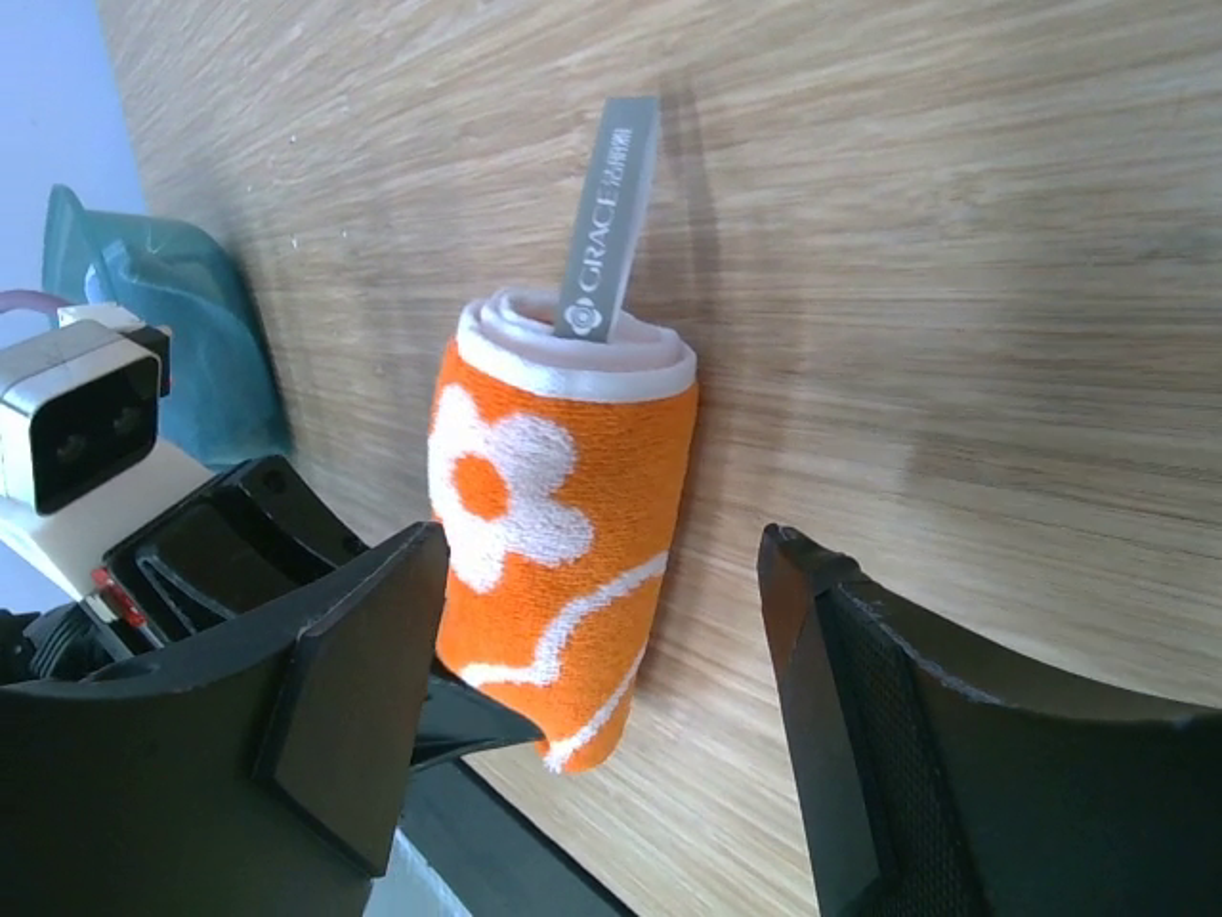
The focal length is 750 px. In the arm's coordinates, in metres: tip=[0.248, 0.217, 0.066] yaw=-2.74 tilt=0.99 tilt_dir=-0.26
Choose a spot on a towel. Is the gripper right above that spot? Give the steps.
Towel: at (558, 438)
Where the gripper would land: (770, 486)
Offset right in the picture ≈ -0.020 m
Offset up in the picture ≈ 0.017 m
Picture right, in the arm's axes = (cos(yaw), sin(yaw)) = (cos(-2.74), sin(-2.74)) = (-0.920, -0.391)
Picture up, in the arm's axes = (-sin(yaw), cos(yaw)) = (0.391, -0.920)
Move = offset right · picture right + offset up · picture up = -0.020 · (-0.920, -0.391) + 0.017 · (0.391, -0.920) = (0.025, -0.008) m
Target = tip + move = (0.248, 0.217) + (0.025, -0.008) = (0.273, 0.209) m
Length of the move = √(0.025² + (-0.008)²) = 0.026 m
Lined up (within 0.02 m)? 0.026 ≥ 0.02, so no
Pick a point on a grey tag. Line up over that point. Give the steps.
Grey tag: at (613, 209)
Where the gripper would land: (770, 486)
Offset right in the picture ≈ -0.022 m
Offset up in the picture ≈ 0.064 m
Picture right, in the arm's axes = (cos(yaw), sin(yaw)) = (cos(-2.74), sin(-2.74)) = (-0.920, -0.391)
Picture up, in the arm's axes = (-sin(yaw), cos(yaw)) = (0.391, -0.920)
Move = offset right · picture right + offset up · picture up = -0.022 · (-0.920, -0.391) + 0.064 · (0.391, -0.920) = (0.045, -0.050) m
Target = tip + move = (0.248, 0.217) + (0.045, -0.050) = (0.293, 0.167) m
Length of the move = √(0.045² + (-0.050)²) = 0.067 m
Lined up before moving (within 0.02 m)? 0.067 ≥ 0.02, so no
